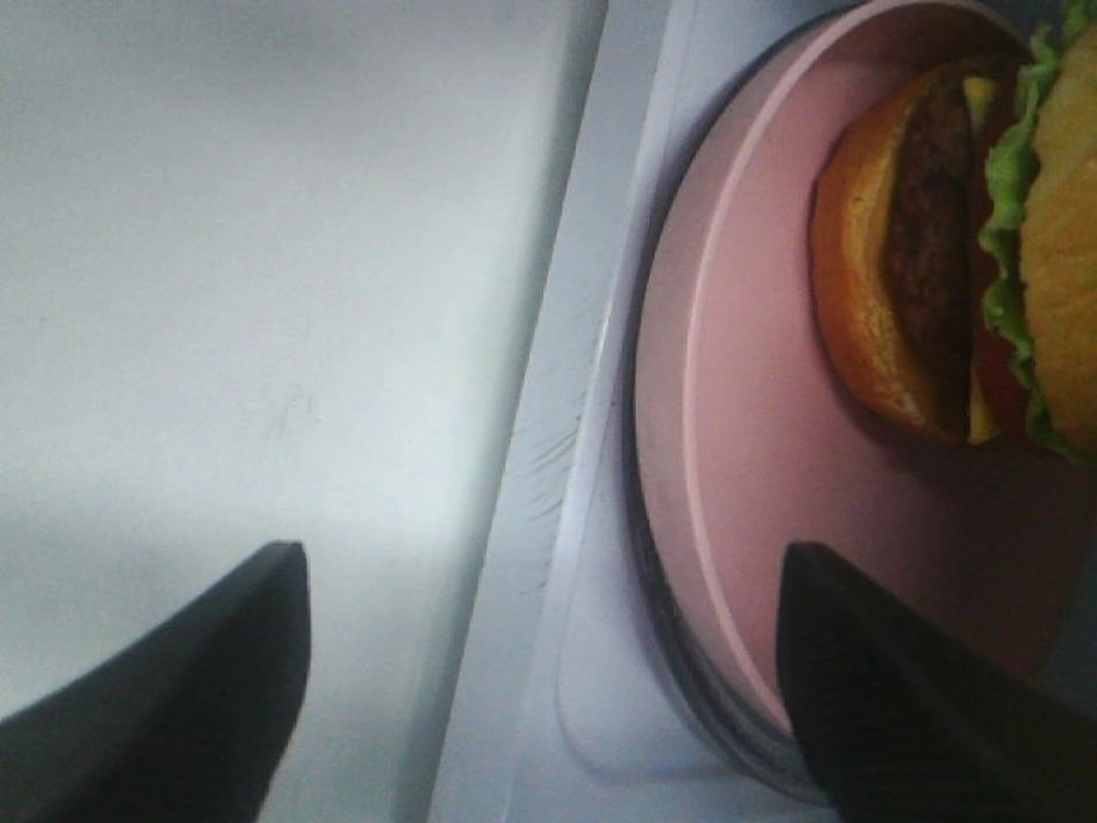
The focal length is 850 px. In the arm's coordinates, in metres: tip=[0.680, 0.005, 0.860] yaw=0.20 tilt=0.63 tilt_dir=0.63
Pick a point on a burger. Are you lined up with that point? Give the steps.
Burger: at (953, 215)
Where the gripper would land if it went straight down: (293, 462)
Error right in the picture ≈ 0.126 m
Error up in the picture ≈ 0.060 m
Picture right, in the arm's axes = (cos(yaw), sin(yaw)) = (cos(0.20), sin(0.20)) = (0.980, 0.199)
Picture up, in the arm's axes = (-sin(yaw), cos(yaw)) = (-0.199, 0.980)
Move = error right · picture right + error up · picture up = 0.126 · (0.980, 0.199) + 0.060 · (-0.199, 0.980) = (0.112, 0.084) m
New position = tip + move = (0.680, 0.005) + (0.112, 0.084) = (0.792, 0.089) m
Distance to move = √(0.112² + 0.084²) = 0.140 m
Lined up (within 0.02 m)? 0.140 ≥ 0.02, so no
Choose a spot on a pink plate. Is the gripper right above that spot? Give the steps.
Pink plate: at (763, 458)
Where the gripper would land if it went straight down: (293, 462)
Error right in the picture ≈ 0.110 m
Error up in the picture ≈ -0.002 m
Picture right, in the arm's axes = (cos(yaw), sin(yaw)) = (cos(0.20), sin(0.20)) = (0.980, 0.199)
Picture up, in the arm's axes = (-sin(yaw), cos(yaw)) = (-0.199, 0.980)
Move = error right · picture right + error up · picture up = 0.110 · (0.980, 0.199) + (-0.002) · (-0.199, 0.980) = (0.108, 0.020) m
New position = tip + move = (0.680, 0.005) + (0.108, 0.020) = (0.788, 0.025) m
Distance to move = √(0.108² + 0.020²) = 0.110 m
Lined up (within 0.02 m)? 0.110 ≥ 0.02, so no
